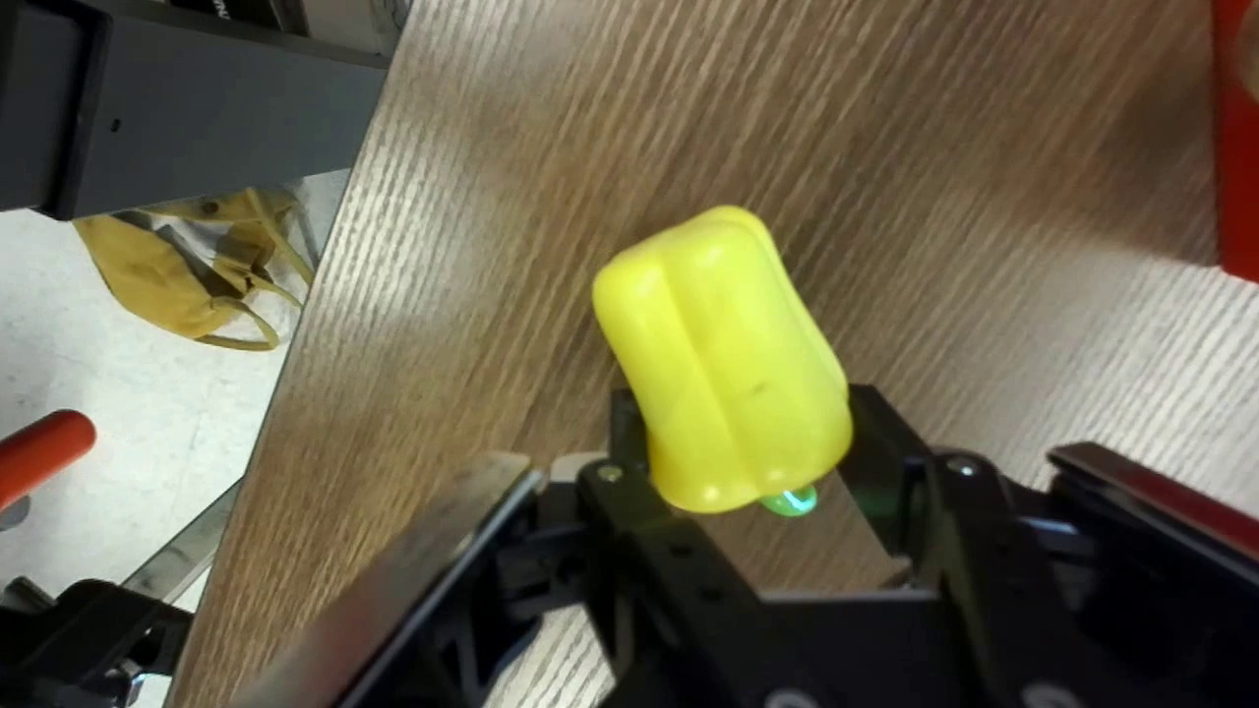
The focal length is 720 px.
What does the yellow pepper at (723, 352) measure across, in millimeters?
Approximately 44 mm.
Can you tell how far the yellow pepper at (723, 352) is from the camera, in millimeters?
Approximately 158 mm.
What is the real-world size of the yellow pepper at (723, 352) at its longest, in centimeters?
Approximately 6.4 cm.
